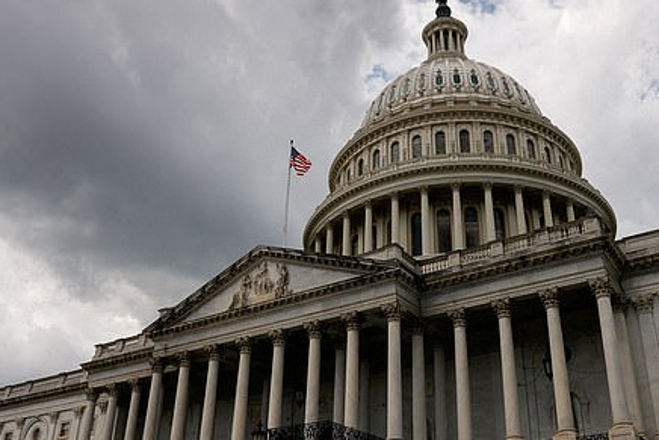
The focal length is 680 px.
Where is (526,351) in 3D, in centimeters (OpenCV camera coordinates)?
(1073, 715, 3614)

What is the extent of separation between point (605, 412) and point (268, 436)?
54.5 feet

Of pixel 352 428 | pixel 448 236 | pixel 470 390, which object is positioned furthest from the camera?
pixel 448 236

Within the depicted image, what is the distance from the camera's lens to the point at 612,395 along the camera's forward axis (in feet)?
93.4

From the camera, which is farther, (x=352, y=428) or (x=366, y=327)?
(x=366, y=327)

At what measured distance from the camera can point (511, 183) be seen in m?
52.8

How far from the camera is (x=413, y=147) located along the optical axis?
59604mm

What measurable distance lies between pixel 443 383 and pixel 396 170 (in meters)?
23.1

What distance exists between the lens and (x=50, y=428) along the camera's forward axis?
58566mm

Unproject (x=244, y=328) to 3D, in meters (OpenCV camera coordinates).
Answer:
(-4.93, 6.33, 39.78)

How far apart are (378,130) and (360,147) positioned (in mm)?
2613

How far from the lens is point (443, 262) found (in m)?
37.0

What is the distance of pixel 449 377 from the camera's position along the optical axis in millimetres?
37884

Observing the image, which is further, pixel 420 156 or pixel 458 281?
pixel 420 156

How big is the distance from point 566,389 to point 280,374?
15095 mm

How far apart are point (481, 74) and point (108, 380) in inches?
1701

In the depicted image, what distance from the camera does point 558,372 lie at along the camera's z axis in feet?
99.4

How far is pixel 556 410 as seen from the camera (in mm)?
29890

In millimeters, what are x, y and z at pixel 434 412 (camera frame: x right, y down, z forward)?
(5698, 10410, 36233)

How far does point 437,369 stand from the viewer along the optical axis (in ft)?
118

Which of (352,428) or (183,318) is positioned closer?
(352,428)

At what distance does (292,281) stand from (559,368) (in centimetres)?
1551

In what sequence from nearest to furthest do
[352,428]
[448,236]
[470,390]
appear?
[352,428] → [470,390] → [448,236]
